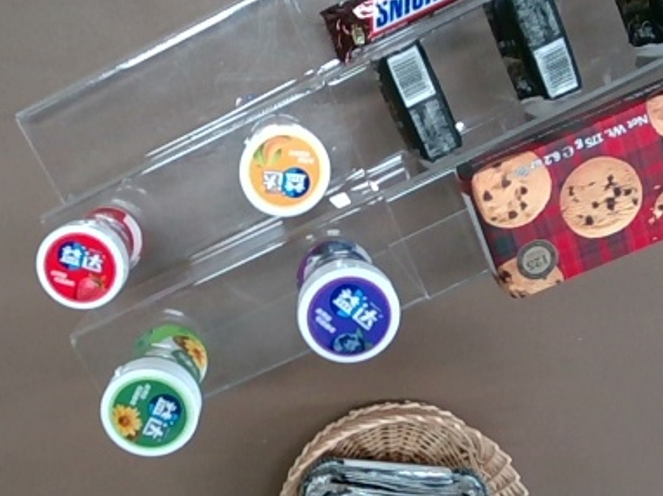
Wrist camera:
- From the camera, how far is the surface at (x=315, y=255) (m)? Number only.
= 0.435
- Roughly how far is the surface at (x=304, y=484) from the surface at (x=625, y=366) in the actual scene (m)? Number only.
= 0.299
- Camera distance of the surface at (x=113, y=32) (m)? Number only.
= 0.534
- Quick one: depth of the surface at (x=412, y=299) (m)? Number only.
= 0.499
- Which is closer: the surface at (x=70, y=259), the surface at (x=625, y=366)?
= surface at (x=70, y=259)
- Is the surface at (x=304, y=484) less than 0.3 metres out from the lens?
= No
